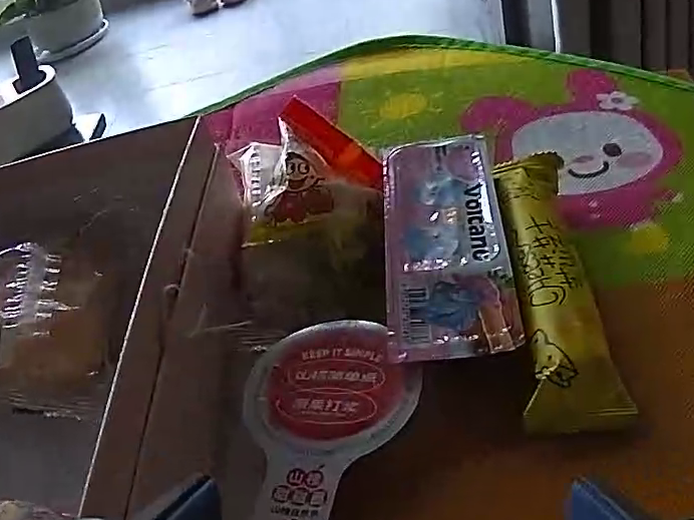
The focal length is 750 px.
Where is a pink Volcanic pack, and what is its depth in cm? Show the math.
Pixel: (446, 243)
Opposite edges: (386, 258), (505, 240)
Size in the image = √((505 − 386)² + (258 − 240)²) = 120 px
Real size ≈ 4.4 cm
Depth = focal length × real size / size in the image = 750 × 4.4 / 120 = 27.5 cm
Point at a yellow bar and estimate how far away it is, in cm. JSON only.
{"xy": [562, 314], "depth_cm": 24.3}
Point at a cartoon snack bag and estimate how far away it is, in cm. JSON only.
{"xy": [303, 193], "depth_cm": 28.6}
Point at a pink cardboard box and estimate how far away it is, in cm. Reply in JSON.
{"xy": [137, 324], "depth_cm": 21.0}
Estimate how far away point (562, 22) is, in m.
0.81
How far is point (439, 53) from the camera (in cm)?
43.7
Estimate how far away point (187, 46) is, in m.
1.99
